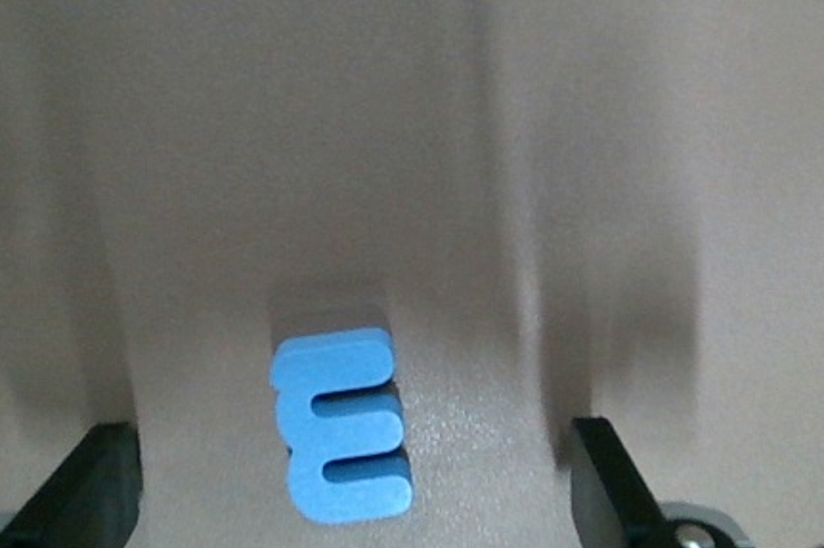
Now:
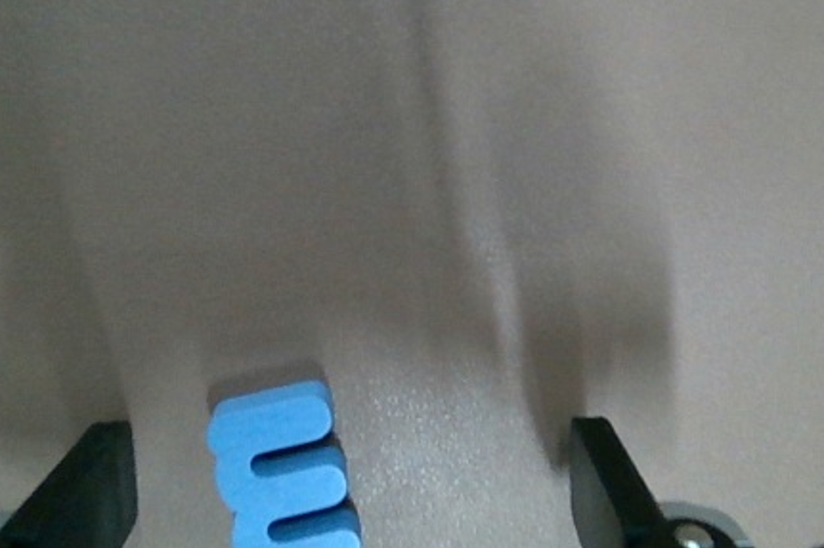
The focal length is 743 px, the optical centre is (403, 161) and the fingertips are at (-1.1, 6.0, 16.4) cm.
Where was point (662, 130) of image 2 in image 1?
[723, 119]
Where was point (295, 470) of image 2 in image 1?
[354, 414]
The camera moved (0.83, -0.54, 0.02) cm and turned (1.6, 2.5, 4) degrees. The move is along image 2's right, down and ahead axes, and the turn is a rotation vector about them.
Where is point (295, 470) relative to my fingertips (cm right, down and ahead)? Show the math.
Same point in image 1: (354, 414)
Lens distortion: small
Without the rotation = (354, 414) rotated by (-1.6, -2.5, -4) degrees = (339, 442)
Disparity in x = 339 - 295 = 44 px
Pixels from centre = 339 - 403 = -64 px
Depth = (focal length * move right - pixels from centre * move ahead) / disparity = (743 * 0.83 - (-64) * 0.02) / 44 = (616.69 - (-1.28)) / 44 = 617.97 / 44 = 14.0 cm
Right of the camera = (x - centre x) * depth / focal length = (295 - 403) * 14.0 / 743 = -2.0 cm
Down from the camera = (y - centre y) * depth / focal length = (470 - 161) * 14.0 / 743 = 5.8 cm
Offset = (right, down, depth) - fingertips = (-2.0, 5.8, 14.0) - (-1.1, 6.0, 16.4) = (-0.9, -0.2, -2.4) cm
Would closing now pinch that exact spot? yes
